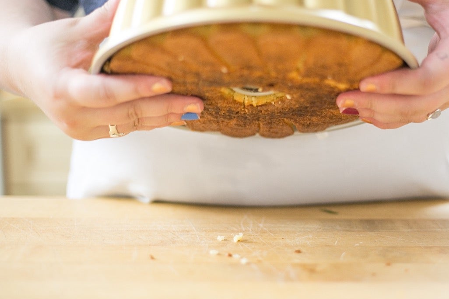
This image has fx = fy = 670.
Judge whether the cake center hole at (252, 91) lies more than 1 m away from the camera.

Nope

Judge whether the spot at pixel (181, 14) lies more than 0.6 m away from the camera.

Nope

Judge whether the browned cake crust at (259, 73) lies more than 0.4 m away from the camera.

Yep

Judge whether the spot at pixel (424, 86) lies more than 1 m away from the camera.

Nope

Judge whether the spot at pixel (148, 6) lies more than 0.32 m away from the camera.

Yep

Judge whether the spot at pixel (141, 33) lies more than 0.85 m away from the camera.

Nope

